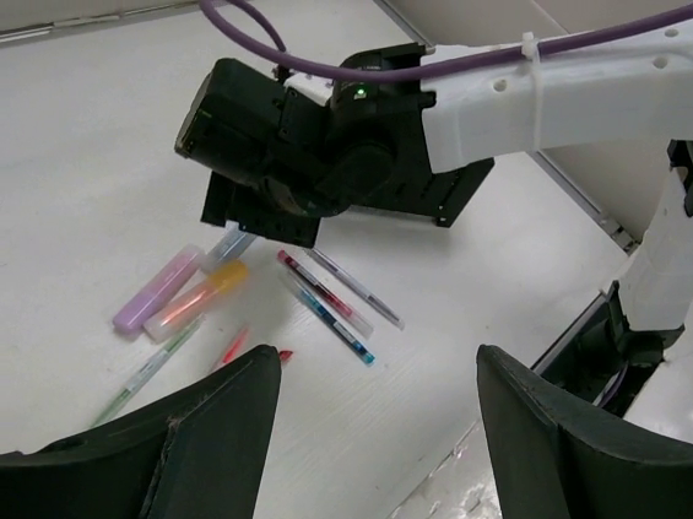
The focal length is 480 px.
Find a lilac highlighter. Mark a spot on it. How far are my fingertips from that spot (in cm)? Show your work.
Where the fingertips would meet: pixel (377, 353), depth ~ 14.9 cm
Lilac highlighter: pixel (160, 291), depth ~ 48.3 cm
Forward = object depth - fingertip depth = 48.3 - 14.9 = 33.4 cm
Right of the fingertips ~ -23.3 cm
Down from the fingertips ~ -2.6 cm
Distance = sqrt(forward**2 + right**2 + down**2) = sqrt(33.4**2 + (-23.3)**2 + (-2.6)**2) = 40.8 cm
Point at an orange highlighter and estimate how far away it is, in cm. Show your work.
Location: (189, 306)
Edge pixels: (149, 334), (244, 265)
Span in the image = sqrt((244 - 149)**2 + (334 - 265)**2) = 117 px
Real span ~ 11.8 cm
Distance = focal length * real span / span in the image = 480 * 11.8 / 117 = 48.4 cm
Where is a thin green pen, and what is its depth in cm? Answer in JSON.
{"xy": [160, 358], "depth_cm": 46.0}
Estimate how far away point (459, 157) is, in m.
0.302
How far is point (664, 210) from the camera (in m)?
0.392
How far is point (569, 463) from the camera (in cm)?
7.1
